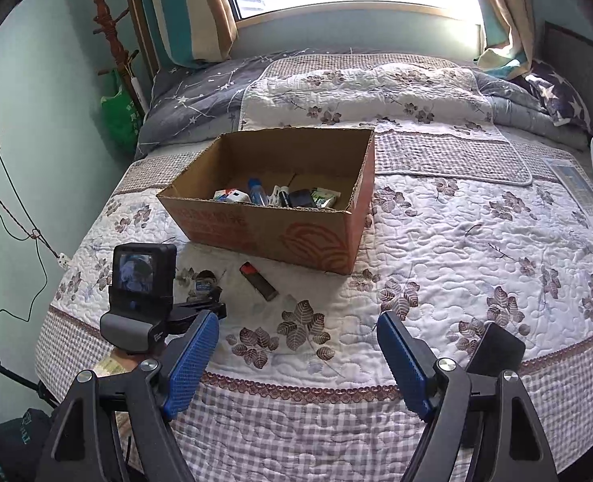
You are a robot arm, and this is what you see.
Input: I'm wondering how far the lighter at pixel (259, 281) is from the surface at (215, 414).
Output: 209mm
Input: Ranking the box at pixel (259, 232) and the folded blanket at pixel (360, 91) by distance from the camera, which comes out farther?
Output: the folded blanket
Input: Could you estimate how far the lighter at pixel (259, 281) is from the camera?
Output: 377mm
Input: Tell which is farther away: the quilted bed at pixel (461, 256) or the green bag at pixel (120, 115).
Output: the green bag
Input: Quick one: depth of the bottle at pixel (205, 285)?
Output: 396mm
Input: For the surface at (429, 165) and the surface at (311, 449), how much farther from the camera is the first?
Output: 276mm
